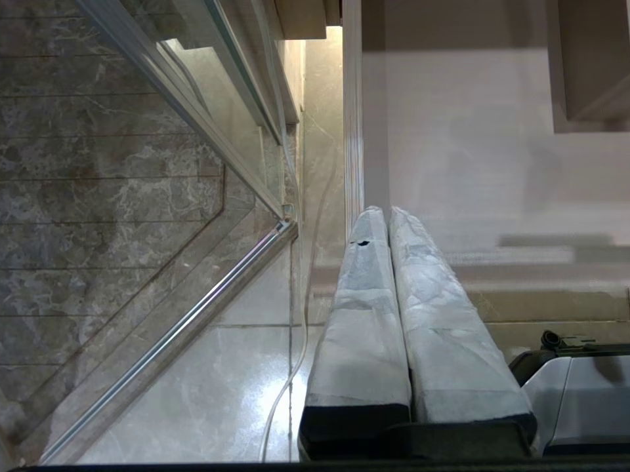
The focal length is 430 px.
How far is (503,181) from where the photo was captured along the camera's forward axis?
1.556ft

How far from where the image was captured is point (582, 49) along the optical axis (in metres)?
0.44

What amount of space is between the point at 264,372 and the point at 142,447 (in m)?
0.23

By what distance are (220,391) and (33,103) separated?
60.8 cm

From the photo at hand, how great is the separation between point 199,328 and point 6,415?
1.083 ft

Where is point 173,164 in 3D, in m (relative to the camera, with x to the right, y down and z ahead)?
(-0.244, -0.124, 0.765)

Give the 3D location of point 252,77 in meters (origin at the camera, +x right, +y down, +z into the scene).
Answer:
(-0.073, -0.185, 0.509)

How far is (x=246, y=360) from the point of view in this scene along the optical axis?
71.5cm

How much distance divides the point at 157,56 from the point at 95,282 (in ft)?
1.89

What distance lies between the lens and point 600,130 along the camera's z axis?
1.544 feet

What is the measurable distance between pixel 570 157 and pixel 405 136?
192 mm

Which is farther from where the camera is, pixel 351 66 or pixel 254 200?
pixel 254 200

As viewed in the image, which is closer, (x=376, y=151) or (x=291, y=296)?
(x=376, y=151)

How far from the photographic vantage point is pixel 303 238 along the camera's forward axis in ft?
2.45

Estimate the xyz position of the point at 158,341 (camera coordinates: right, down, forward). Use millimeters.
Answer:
(-252, 172, 708)

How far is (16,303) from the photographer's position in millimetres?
742

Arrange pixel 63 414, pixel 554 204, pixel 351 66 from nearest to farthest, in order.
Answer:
pixel 351 66 → pixel 554 204 → pixel 63 414

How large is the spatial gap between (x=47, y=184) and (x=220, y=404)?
0.48m

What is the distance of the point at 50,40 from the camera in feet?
2.70

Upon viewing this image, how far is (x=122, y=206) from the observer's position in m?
0.76

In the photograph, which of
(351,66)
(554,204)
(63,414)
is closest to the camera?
(351,66)

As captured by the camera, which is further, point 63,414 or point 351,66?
point 63,414

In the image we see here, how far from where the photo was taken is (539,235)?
462 mm
